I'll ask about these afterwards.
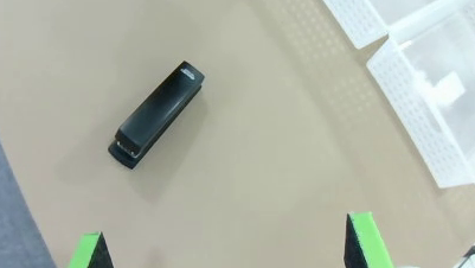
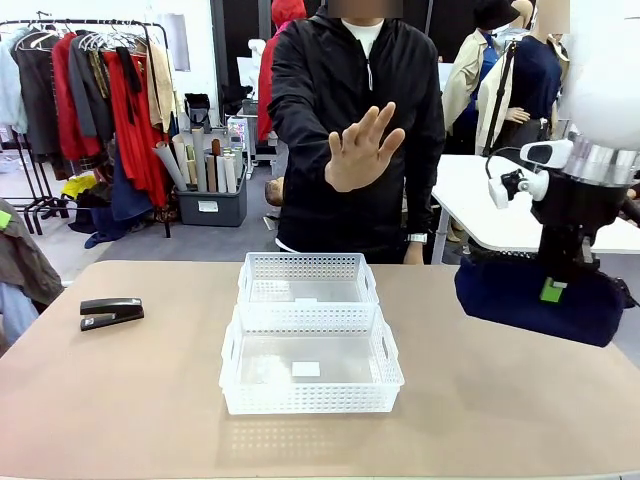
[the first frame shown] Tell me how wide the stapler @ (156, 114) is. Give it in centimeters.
3.2 cm wide.
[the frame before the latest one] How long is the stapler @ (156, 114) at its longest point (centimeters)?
around 12.0 cm
